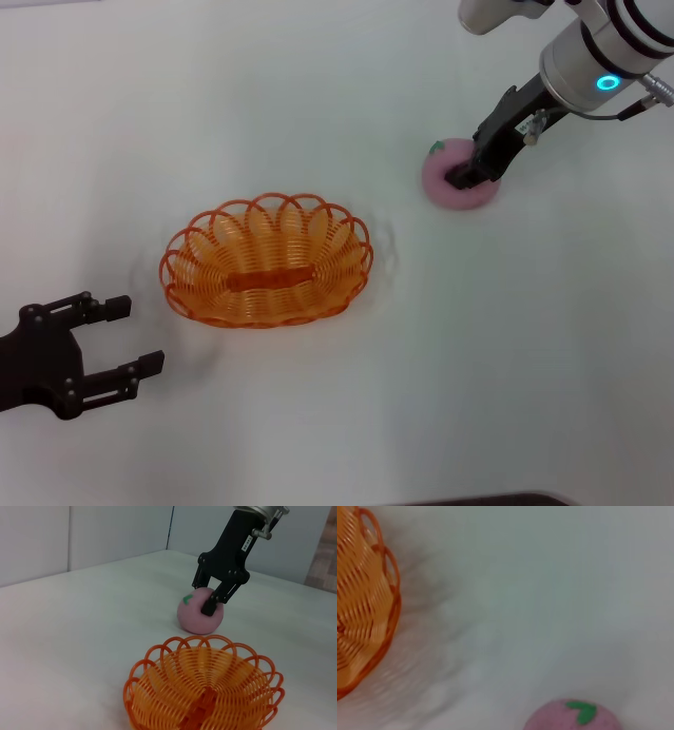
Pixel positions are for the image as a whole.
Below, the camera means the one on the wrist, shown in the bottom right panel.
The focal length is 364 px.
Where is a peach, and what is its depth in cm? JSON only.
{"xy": [574, 721], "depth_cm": 20.0}
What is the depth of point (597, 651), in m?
0.228
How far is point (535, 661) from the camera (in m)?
0.227
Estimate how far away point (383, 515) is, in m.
0.274
